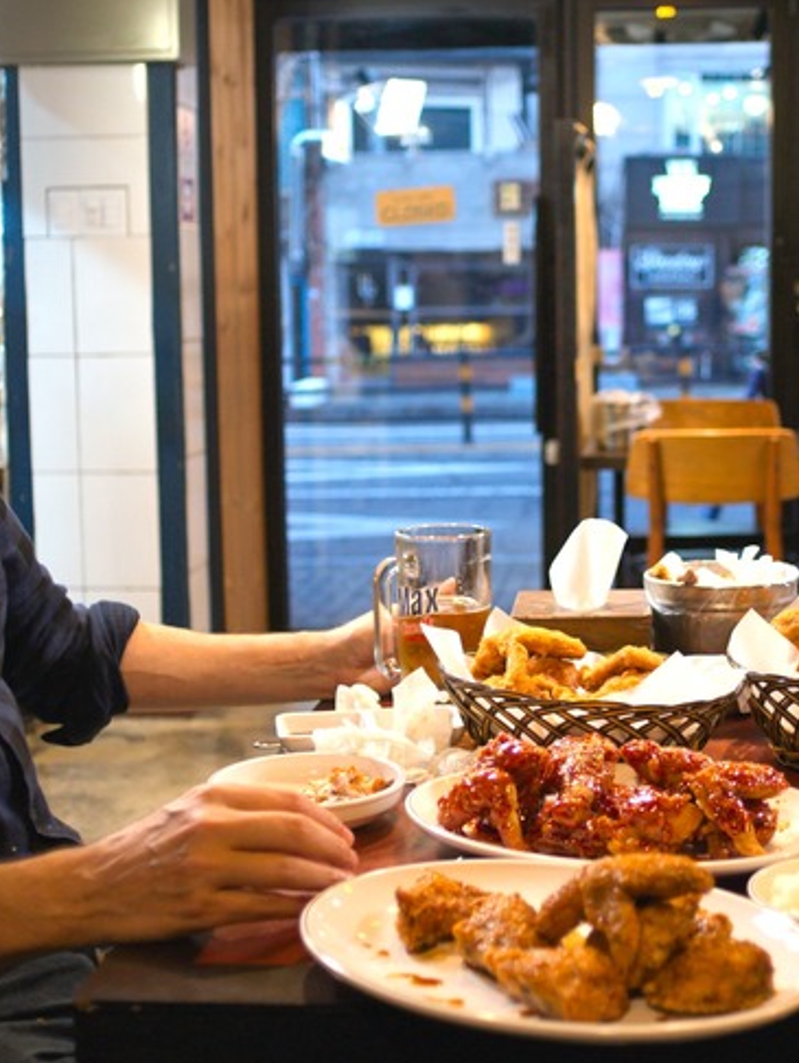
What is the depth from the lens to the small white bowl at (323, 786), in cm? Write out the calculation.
Edges: (230, 764), (388, 813)
Real size parallel to the image plane: about 14.3 cm
Apparent size = sqrt((388 - 230)^2 + (813 - 764)^2) = 165 px
Focal length: about 1630 px
Distance from the camera = focal length * real size / apparent size = 1630 * 14.3 / 165 = 141.3 cm
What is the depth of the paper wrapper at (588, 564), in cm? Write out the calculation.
Edges: (599, 518), (570, 611)
Real size parallel to the image plane: about 11.2 cm
Apparent size = sqrt((599 - 570)^2 + (611 - 518)^2) = 97 px
Distance from the camera = focal length * real size / apparent size = 1630 * 11.2 / 97 = 188.2 cm
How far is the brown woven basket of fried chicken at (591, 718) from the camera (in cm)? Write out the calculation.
Edges: (446, 691), (737, 707)
Real size parallel to the image plane: about 25.2 cm
Apparent size = sqrt((737 - 446)^2 + (707 - 691)^2) = 291 px
Distance from the camera = focal length * real size / apparent size = 1630 * 25.2 / 291 = 141.2 cm
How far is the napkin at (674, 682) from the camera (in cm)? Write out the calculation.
Edges: (607, 696), (744, 677)
Real size parallel to the image plane: about 12.6 cm
Apparent size = sqrt((744 - 607)^2 + (696 - 677)^2) = 138 px
Distance from the camera = focal length * real size / apparent size = 1630 * 12.6 / 138 = 148.8 cm
